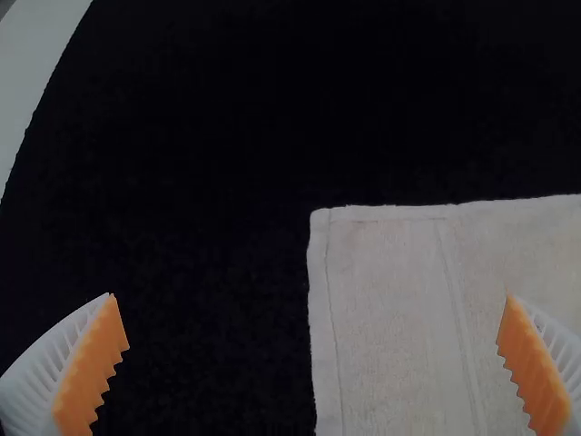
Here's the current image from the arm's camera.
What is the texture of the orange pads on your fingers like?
They have a row of jagged, tooth-like ridges along their inner edges.

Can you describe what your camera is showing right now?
I see a pale, off-white cloth with stitched edges lying on a very dark surface, filling the lower right of the view. My two gripper fingers, white with ridged orange pads, show at the bottom left and bottom right. A light grey strip runs along the upper left corner, beyond the edge of the dark area.

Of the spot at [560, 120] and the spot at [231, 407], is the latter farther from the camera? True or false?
false

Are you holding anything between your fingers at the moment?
No, nothing.

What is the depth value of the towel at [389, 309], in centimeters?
approximately 27.3 centimetres

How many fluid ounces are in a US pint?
16 fluid ounces

